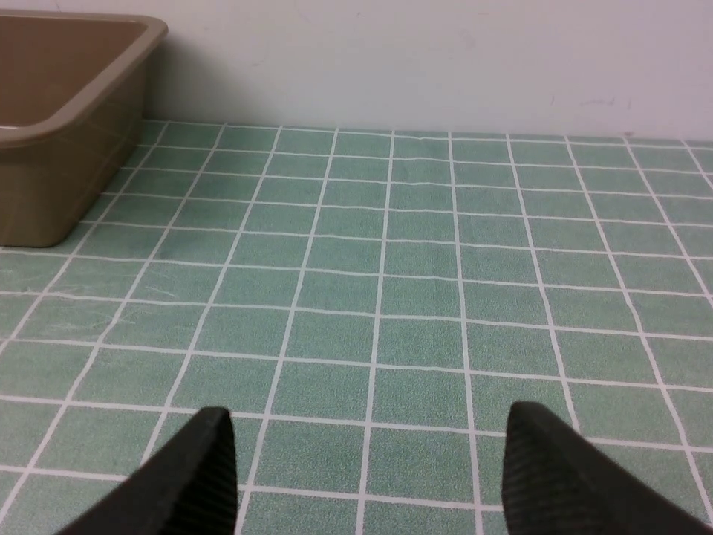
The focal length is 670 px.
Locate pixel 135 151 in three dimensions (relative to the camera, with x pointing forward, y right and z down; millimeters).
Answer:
(539, -176, -92)

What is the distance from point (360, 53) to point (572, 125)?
0.185 meters

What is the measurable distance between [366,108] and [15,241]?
292 mm

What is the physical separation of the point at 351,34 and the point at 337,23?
0.014 metres

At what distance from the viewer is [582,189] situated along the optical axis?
1.615 ft

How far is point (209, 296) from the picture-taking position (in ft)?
1.265

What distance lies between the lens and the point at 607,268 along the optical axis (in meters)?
0.412

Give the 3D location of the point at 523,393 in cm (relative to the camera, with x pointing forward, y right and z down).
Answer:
(32.6, 8.1, 6.1)

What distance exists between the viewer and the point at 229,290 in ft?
1.279

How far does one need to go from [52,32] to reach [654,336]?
479 mm

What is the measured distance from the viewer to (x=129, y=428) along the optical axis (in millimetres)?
305

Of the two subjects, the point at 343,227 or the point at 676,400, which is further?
the point at 343,227

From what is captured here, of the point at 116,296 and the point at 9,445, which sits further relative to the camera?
the point at 116,296

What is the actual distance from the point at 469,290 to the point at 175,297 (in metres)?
0.169

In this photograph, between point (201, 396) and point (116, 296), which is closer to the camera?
point (201, 396)

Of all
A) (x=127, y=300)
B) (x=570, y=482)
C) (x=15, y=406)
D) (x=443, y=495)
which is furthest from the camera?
(x=127, y=300)

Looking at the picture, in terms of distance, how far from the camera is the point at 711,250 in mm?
429

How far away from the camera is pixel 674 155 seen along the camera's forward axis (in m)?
0.535

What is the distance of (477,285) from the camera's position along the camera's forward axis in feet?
1.302

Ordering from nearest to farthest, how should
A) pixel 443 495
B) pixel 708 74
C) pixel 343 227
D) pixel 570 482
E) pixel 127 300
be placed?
pixel 570 482 < pixel 443 495 < pixel 127 300 < pixel 343 227 < pixel 708 74

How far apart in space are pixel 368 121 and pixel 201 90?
0.143 m

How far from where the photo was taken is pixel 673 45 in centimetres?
52.0

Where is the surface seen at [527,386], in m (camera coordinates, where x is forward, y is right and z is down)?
(0.330, 0.084, 0.058)
